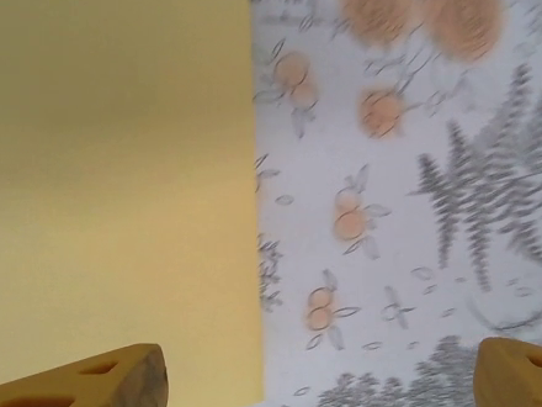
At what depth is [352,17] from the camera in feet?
0.566

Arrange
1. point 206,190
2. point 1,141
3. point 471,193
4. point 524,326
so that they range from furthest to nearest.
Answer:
point 524,326 > point 471,193 > point 206,190 > point 1,141

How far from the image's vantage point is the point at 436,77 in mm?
187

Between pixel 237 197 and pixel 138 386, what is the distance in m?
0.090

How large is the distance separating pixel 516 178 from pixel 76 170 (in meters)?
0.177

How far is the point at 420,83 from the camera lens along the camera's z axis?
0.185 m

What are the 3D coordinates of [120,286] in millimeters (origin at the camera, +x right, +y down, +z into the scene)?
(-48, 26, 160)

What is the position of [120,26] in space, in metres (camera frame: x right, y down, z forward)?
(-0.046, -0.054, 0.149)

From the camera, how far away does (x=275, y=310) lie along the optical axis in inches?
7.04

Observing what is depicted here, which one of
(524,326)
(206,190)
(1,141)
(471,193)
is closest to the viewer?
(1,141)

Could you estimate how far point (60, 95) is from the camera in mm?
147

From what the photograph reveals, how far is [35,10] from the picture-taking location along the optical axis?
14.2cm

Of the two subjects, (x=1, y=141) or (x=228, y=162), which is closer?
(x=1, y=141)

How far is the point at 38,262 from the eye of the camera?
15.2 cm

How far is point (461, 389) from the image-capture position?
0.700ft

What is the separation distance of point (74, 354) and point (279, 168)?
89 mm

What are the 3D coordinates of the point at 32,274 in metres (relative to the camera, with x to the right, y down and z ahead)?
(-0.071, 0.021, 0.152)

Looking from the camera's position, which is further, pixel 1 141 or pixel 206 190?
pixel 206 190

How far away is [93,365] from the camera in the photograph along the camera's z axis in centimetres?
8.6

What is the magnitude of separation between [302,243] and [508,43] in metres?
0.123

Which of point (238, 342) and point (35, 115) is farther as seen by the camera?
point (238, 342)

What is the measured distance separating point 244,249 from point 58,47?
0.086 meters
